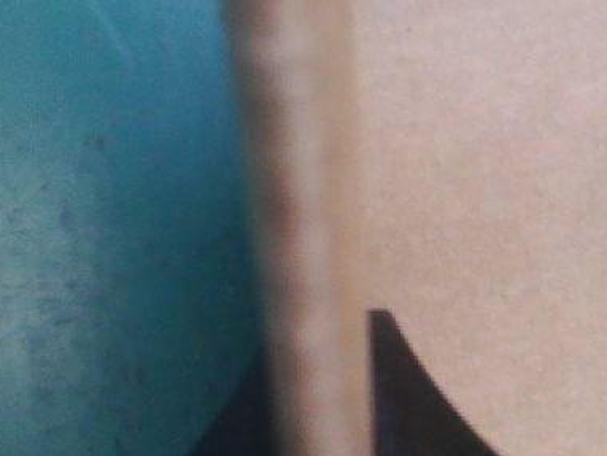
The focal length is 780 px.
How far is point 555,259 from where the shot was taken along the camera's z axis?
18.9 centimetres

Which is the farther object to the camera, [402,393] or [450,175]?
[450,175]

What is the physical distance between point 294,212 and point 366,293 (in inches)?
1.07

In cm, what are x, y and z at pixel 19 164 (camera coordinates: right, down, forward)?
(-6.8, -1.5, 19.0)

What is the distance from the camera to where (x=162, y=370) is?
20.1 centimetres

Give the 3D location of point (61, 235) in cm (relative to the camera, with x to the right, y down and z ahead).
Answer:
(-5.9, 0.2, 19.4)

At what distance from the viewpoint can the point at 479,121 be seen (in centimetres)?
18.2

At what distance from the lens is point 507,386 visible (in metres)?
0.20

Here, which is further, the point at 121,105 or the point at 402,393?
the point at 121,105

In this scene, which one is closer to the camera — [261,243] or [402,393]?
[402,393]

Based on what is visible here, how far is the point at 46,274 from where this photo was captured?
0.20 metres

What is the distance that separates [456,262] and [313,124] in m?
0.05

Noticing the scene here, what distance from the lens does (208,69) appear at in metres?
0.18

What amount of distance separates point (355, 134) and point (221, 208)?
0.120 feet

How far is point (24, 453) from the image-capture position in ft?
0.68

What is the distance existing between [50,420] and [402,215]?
0.10 m

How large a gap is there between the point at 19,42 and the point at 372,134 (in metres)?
0.09

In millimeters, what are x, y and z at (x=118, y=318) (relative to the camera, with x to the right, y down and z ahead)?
(-46, 22, 198)

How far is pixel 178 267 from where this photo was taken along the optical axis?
0.20 m

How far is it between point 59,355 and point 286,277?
6.1 cm

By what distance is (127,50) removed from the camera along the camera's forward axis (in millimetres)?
183
